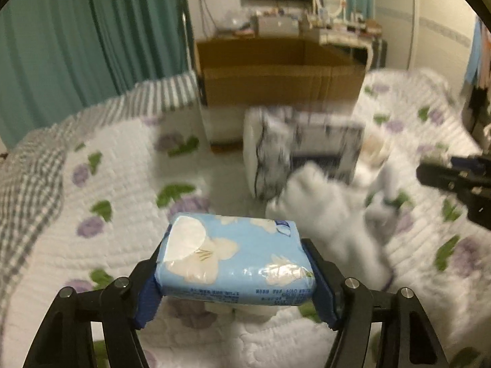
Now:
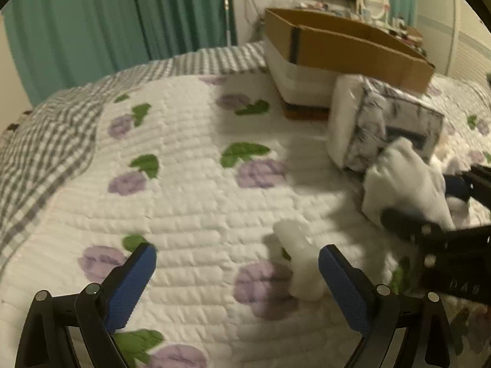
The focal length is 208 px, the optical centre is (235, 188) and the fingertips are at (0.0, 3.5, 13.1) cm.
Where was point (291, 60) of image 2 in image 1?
[204, 103]
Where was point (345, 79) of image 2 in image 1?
[249, 116]
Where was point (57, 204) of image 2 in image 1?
[40, 249]
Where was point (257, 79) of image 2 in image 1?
[191, 114]
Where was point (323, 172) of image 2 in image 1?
[243, 203]
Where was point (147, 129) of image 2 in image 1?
[101, 177]
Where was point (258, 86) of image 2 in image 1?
[191, 122]
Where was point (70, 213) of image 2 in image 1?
[50, 255]
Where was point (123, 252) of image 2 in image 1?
[92, 283]
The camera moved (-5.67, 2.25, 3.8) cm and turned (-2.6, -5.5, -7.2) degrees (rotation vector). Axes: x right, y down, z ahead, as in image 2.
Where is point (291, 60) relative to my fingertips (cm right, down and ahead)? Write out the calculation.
Same point in image 1: (204, 103)
Lens distortion: too large to triangulate
Depth: about 16.6 cm
Right of the camera: about 5.3 cm
Down from the camera: about -12.3 cm
From the fingertips = (right, down, depth) - fingertips = (5.3, -12.3, 16.6) - (0.0, 3.5, 13.1) = (5.3, -15.8, 3.5) cm
Is that point where the fingertips would close? no
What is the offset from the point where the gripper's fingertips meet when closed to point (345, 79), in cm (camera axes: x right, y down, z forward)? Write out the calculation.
Same point in image 1: (249, 116)
Lens distortion: too large to triangulate
Depth: about 14.3 cm
Right of the camera: about 9.6 cm
Down from the camera: about -9.5 cm
From the fingertips = (right, down, depth) - fingertips = (9.6, -9.5, 14.3) - (0.0, 3.5, 13.1) = (9.6, -13.0, 1.2) cm
Is that point where the fingertips would close? no
